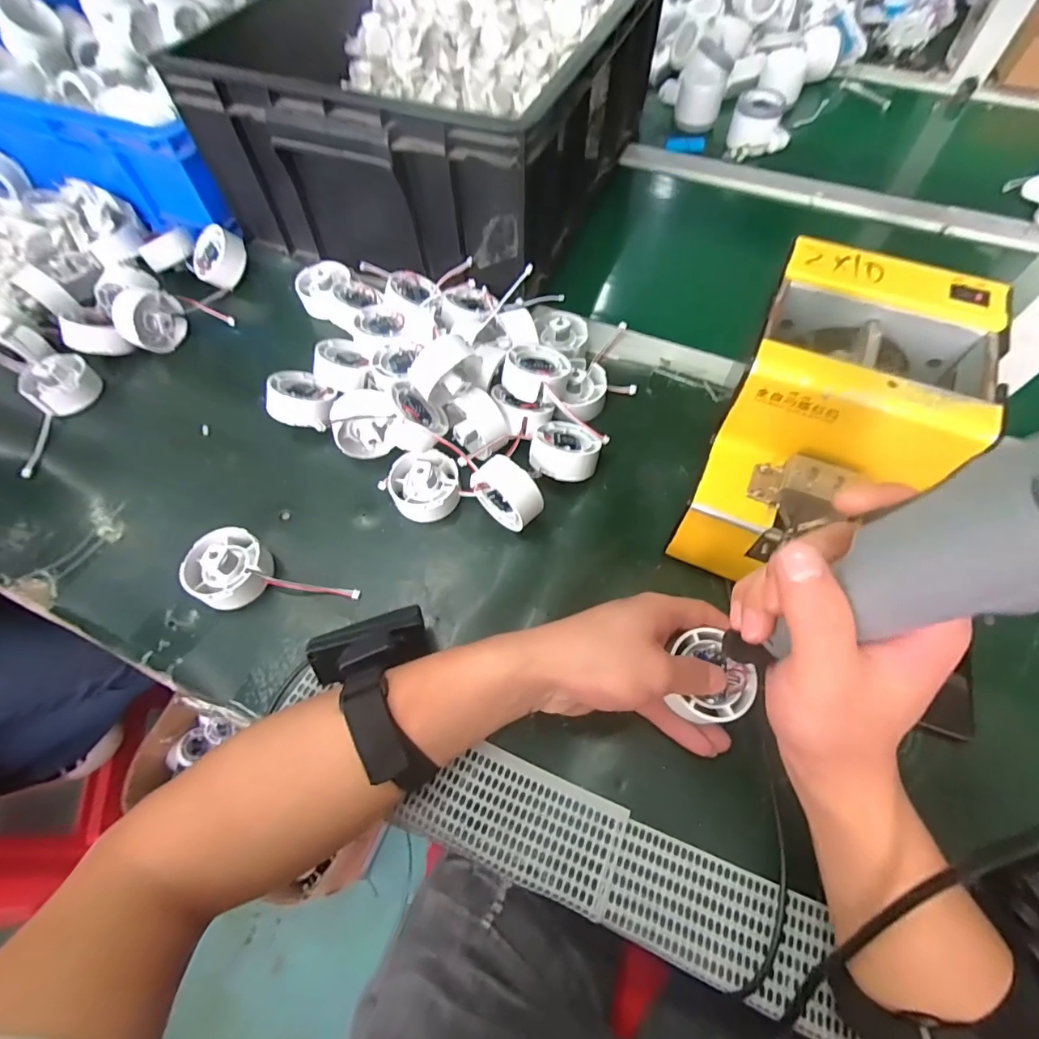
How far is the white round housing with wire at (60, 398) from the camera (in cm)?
45.9
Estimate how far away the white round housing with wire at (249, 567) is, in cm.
36.2
